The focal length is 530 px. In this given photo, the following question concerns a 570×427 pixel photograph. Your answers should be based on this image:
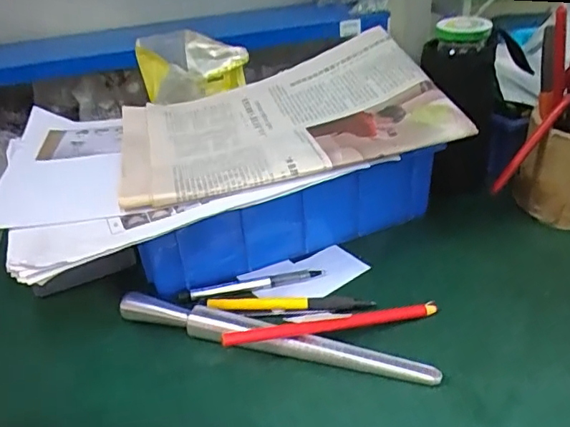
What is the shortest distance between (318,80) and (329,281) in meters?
0.194

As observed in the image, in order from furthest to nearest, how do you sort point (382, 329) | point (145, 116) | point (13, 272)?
point (145, 116), point (382, 329), point (13, 272)

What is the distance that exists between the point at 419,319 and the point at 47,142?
0.427 meters

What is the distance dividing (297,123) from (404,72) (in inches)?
4.04

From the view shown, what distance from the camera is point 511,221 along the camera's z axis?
492 mm

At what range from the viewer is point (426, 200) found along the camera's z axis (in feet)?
1.648

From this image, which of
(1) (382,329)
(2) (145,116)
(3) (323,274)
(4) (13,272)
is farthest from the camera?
(2) (145,116)

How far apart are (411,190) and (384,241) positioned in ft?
0.173

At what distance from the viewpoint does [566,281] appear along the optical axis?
0.437m

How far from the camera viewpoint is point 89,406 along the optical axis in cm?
36.9

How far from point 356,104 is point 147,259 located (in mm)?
231

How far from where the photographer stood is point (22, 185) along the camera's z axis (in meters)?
0.538

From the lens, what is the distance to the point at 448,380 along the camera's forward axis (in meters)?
0.352

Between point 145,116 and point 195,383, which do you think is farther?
point 145,116

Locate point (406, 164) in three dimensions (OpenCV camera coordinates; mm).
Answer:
(106, -43, 461)

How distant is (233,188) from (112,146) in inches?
7.50

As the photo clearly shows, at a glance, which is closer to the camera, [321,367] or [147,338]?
[321,367]

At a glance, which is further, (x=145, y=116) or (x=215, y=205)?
(x=145, y=116)

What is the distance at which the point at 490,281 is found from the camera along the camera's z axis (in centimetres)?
43.8

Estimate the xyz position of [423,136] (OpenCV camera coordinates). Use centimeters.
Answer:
(10.9, -6.0, 41.3)

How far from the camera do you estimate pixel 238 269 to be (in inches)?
18.04

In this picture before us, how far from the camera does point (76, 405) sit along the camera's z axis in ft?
1.223

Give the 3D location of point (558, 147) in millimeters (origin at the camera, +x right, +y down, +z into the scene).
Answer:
(233, -56, 447)
